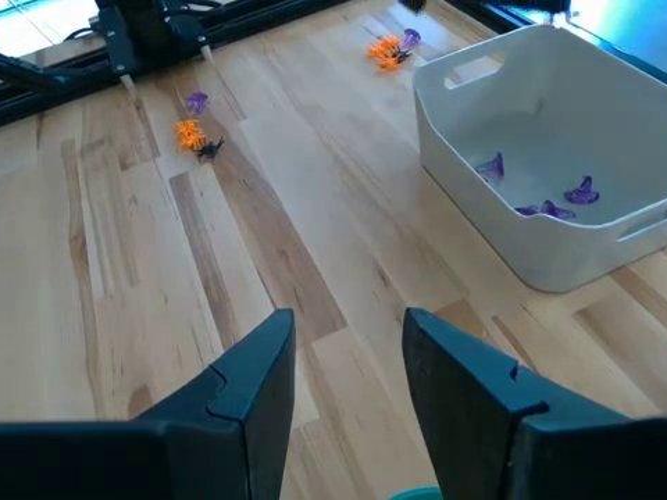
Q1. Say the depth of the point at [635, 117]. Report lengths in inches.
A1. 13.3

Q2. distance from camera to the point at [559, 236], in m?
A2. 0.267

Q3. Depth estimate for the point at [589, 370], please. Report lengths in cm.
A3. 28.5

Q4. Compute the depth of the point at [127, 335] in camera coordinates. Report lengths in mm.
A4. 336

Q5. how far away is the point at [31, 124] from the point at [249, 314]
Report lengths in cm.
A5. 41.7

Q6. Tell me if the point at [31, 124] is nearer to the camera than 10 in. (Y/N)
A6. N

